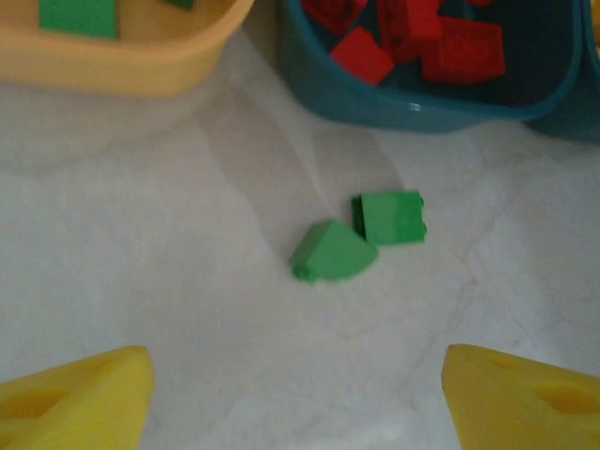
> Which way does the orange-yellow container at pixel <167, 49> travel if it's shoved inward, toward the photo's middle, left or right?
right
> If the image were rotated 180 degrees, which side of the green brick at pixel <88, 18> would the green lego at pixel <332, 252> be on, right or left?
left
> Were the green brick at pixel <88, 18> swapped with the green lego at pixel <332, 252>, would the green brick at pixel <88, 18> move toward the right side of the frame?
yes
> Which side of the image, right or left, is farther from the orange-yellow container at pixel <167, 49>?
right
